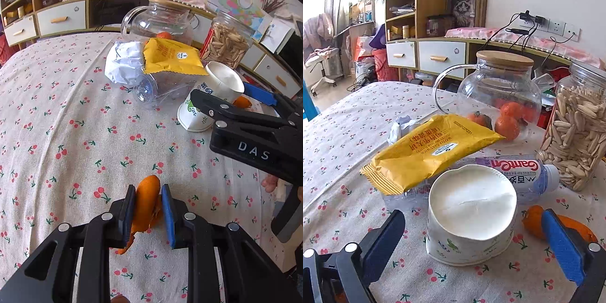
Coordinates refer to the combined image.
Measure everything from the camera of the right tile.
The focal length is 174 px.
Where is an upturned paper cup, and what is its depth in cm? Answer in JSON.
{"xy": [471, 220], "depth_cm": 9.4}
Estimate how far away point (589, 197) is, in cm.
19.6
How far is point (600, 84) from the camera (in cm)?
12.6
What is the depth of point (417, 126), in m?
0.174
